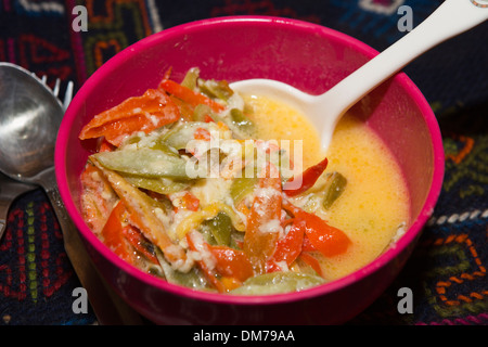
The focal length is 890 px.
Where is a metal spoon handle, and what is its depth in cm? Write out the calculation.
Position in the image: (85, 266)
Opposite edges: (40, 175), (118, 323)
Apparent size = sqrt((118 - 40)^2 + (323 - 175)^2) = 167 px
Actual size: about 6.8 cm
Depth = focal length * actual size / apparent size = 890 * 6.8 / 167 = 36.2 cm
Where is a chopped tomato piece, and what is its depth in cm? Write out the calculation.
Position in the image: (264, 220)
Opposite edges: (256, 272), (272, 165)
Apparent size = sqrt((272 - 256)^2 + (272 - 165)^2) = 108 px
Actual size: about 4.2 cm
Depth = focal length * actual size / apparent size = 890 * 4.2 / 108 = 34.6 cm
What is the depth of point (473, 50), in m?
0.458
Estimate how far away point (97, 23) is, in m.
0.478
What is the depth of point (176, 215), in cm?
34.7
